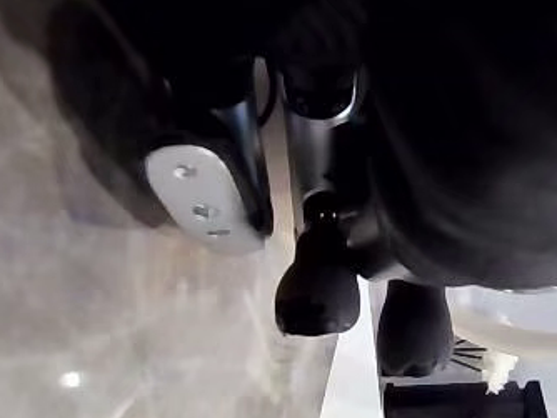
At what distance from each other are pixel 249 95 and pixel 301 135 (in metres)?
0.02

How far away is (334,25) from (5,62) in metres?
0.05

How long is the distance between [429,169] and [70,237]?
0.06 m

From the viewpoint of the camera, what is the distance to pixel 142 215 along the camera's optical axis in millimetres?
115

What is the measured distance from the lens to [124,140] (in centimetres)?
10.8

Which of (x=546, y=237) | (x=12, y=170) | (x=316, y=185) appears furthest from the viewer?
(x=316, y=185)

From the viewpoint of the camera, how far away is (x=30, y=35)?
0.307 feet

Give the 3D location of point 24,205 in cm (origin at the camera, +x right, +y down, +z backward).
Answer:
(-3.7, 0.0, -8.7)

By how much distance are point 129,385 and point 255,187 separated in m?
0.05

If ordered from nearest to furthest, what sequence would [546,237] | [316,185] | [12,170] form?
[546,237] < [12,170] < [316,185]

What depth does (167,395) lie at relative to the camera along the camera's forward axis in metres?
0.12

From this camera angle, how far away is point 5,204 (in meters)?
0.09

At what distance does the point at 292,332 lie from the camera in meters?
0.11

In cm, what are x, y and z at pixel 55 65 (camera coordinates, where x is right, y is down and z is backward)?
(-3.5, -2.2, -9.8)

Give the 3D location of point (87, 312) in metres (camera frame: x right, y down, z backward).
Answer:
(-0.033, 0.019, -0.098)

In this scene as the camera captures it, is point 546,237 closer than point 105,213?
Yes

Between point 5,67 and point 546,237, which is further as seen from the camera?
point 5,67

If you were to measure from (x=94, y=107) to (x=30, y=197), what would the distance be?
0.072 feet

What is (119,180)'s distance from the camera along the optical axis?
10.8 centimetres

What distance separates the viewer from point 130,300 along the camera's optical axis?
10.9cm

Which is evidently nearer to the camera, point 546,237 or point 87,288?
point 546,237

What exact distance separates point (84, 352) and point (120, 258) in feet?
0.06

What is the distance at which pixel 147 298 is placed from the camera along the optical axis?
11.4 cm
